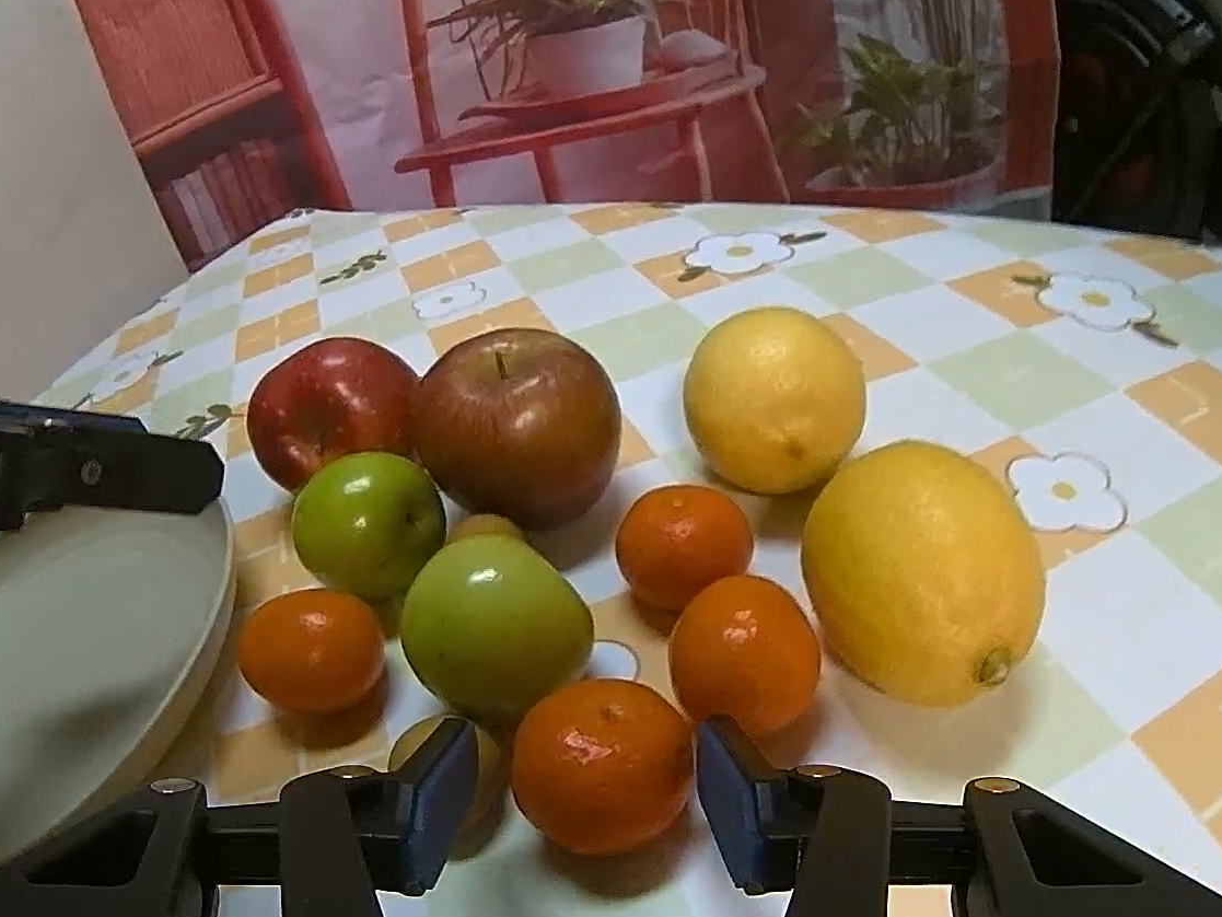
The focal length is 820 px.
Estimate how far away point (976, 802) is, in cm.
8.5
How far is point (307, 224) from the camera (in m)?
0.631
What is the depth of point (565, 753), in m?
0.160
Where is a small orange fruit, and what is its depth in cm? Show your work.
Pixel: (602, 753)
Opposite edges: (602, 680), (602, 855)
Apparent span = 855 - 680 = 175 px
Physical span ≈ 3.7 cm
Distance from the camera = focal length · physical span / apparent span = 820 · 3.7 / 175 = 17.3 cm
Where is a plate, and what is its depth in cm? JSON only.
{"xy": [43, 684], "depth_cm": 25.9}
